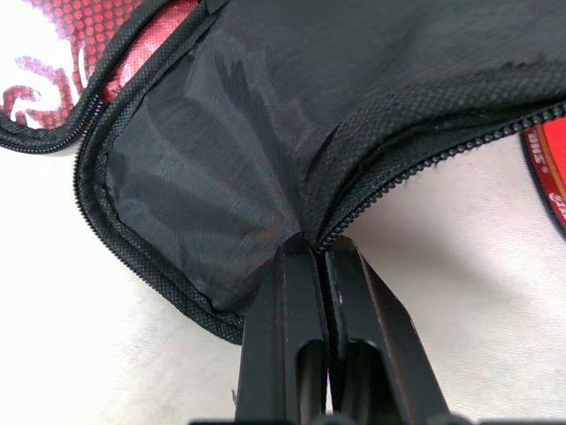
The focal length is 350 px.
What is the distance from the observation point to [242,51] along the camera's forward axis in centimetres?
11.7

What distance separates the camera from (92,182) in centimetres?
12.8

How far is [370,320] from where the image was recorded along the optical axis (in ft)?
0.204

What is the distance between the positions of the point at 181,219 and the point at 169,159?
2.1 cm

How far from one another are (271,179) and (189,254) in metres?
0.038

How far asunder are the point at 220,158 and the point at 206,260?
0.114 ft

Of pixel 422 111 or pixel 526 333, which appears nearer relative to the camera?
pixel 422 111

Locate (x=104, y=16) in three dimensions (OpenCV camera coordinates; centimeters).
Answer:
(-7.4, -8.4, 14.8)

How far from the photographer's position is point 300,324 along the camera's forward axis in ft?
0.202

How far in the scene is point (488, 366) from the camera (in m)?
0.132

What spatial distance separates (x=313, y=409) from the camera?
6.2 centimetres

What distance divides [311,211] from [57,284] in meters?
0.120

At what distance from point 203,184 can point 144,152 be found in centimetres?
2.8

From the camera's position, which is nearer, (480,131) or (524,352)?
(480,131)

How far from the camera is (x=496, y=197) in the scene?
0.453 feet

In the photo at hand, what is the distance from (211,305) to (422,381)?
0.237ft

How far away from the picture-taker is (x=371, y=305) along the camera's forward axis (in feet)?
0.213

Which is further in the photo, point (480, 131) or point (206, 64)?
point (206, 64)

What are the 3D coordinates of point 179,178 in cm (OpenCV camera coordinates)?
(-3.4, -1.2, 11.9)

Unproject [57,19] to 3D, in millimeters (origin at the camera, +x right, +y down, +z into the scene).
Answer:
(-96, -84, 150)

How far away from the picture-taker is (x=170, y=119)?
0.416 ft
